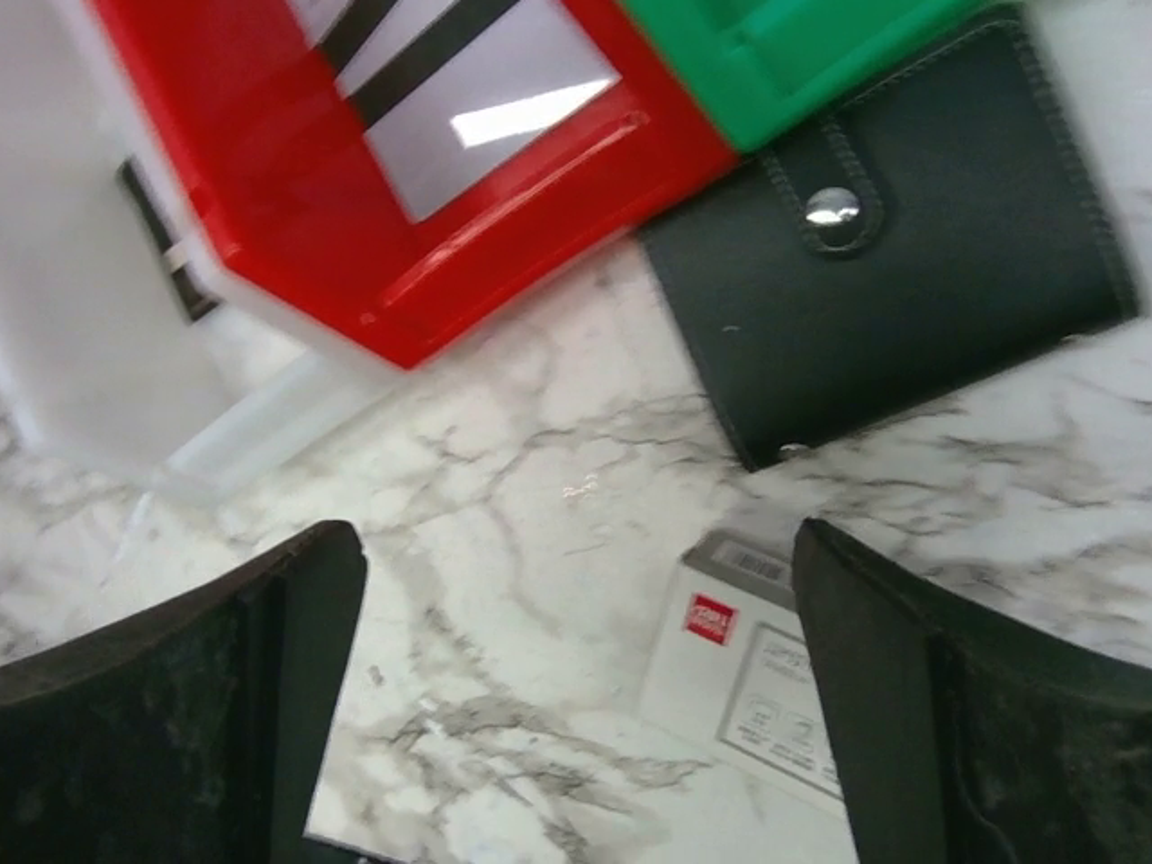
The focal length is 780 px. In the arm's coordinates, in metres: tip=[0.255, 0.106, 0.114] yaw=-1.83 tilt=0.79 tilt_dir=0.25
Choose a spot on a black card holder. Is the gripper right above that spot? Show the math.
Black card holder: pixel (897, 256)
Spot straight below the gripper: (734, 437)
Gap right in the image ≈ 0.046 m
Gap up in the image ≈ 0.053 m
Image right, in the arm's axes = (cos(yaw), sin(yaw)) = (cos(-1.83), sin(-1.83)) = (-0.256, -0.967)
Image up, in the arm's axes = (-sin(yaw), cos(yaw)) = (0.967, -0.256)
Move = gap right × image right + gap up × image up = 0.046 × (-0.256, -0.967) + 0.053 × (0.967, -0.256) = (0.039, -0.058) m
Goal = tip + move = (0.255, 0.106) + (0.039, -0.058) = (0.294, 0.048) m
Distance to move = √(0.039² + (-0.058)²) = 0.070 m
Lined up (within 0.02 m)? 0.070 ≥ 0.02, so no
